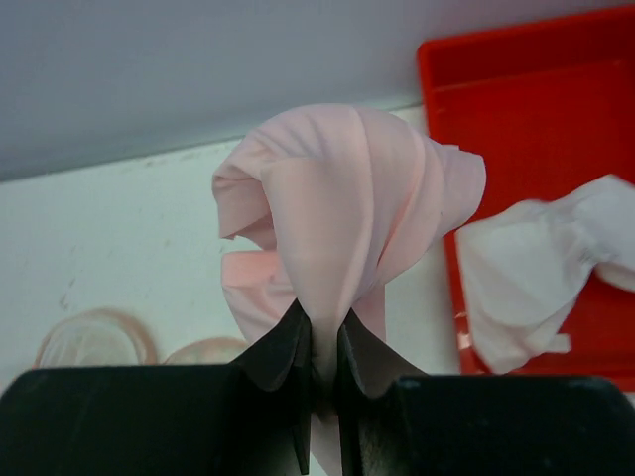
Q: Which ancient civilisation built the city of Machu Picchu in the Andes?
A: Machu Picchu was built by the Inca civilisation in the fifteenth century.
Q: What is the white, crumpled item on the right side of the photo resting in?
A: A red tray
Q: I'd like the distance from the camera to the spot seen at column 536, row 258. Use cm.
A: Somewhere near 42.0 centimetres.
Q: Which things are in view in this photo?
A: The photo shows a dark gripper, a pale pink cloth, a red tray with a crumpled white item in it, round translucent objects, and a white surface.
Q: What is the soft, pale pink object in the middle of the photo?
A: A piece of cloth
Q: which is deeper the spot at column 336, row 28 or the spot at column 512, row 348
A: My answer is the spot at column 336, row 28.
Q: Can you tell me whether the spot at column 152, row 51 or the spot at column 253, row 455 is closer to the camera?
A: That's the spot at column 253, row 455.
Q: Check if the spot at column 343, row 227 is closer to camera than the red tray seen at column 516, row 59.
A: Yes
